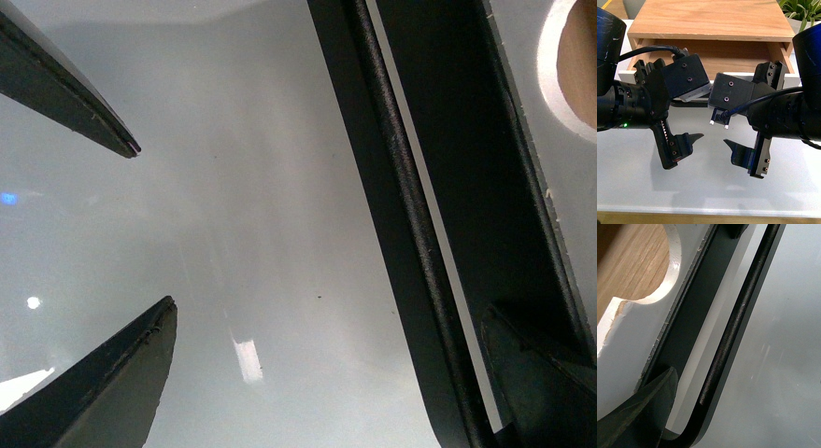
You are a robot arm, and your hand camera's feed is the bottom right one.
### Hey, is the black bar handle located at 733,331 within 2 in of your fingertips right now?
Yep

